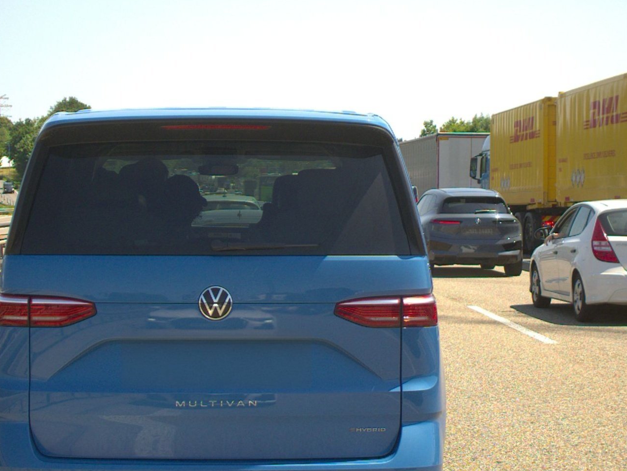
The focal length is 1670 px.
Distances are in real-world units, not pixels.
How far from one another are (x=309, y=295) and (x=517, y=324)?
13.7 m

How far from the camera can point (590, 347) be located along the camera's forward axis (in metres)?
17.0

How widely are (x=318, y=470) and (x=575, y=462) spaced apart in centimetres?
369

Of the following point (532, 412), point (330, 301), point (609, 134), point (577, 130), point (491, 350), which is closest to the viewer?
point (330, 301)

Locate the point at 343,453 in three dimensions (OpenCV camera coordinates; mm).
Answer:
(112, 818, 6355)

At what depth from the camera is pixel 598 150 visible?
123 feet

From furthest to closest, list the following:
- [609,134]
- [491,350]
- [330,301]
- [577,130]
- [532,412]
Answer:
[577,130] → [609,134] → [491,350] → [532,412] → [330,301]

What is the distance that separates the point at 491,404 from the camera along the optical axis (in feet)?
40.6

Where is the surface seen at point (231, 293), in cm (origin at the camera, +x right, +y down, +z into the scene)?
(-31, 22, 631)

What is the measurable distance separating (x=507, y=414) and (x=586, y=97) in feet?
91.8

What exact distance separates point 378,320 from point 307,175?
0.62 m

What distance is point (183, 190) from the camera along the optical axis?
6842 mm

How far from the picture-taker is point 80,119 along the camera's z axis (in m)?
6.54

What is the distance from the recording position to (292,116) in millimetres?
6809

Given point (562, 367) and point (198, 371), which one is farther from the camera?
point (562, 367)

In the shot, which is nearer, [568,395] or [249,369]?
[249,369]

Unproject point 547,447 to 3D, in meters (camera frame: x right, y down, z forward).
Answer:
(1.43, 1.29, 10.35)

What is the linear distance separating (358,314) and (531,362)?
922 centimetres

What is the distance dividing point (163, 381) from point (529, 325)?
45.5ft

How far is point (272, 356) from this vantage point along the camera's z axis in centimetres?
637

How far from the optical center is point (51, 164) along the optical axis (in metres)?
6.46

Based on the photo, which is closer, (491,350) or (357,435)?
(357,435)

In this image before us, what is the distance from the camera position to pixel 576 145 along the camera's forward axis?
130 feet
